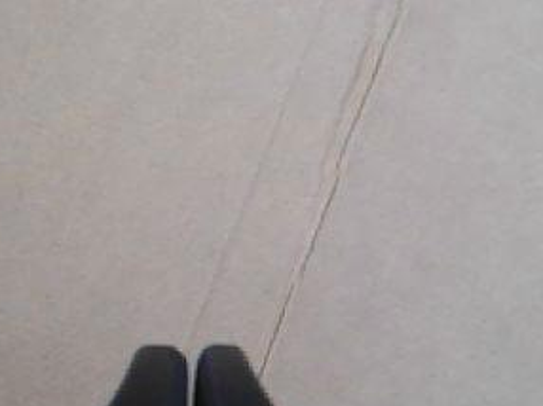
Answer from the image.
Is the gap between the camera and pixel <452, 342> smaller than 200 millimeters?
No.
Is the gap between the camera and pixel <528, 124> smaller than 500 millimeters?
Yes.
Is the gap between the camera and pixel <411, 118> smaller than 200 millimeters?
No.
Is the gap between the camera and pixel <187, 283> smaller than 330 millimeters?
Yes.
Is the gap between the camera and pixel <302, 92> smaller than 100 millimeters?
No.
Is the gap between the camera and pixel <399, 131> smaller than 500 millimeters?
Yes.
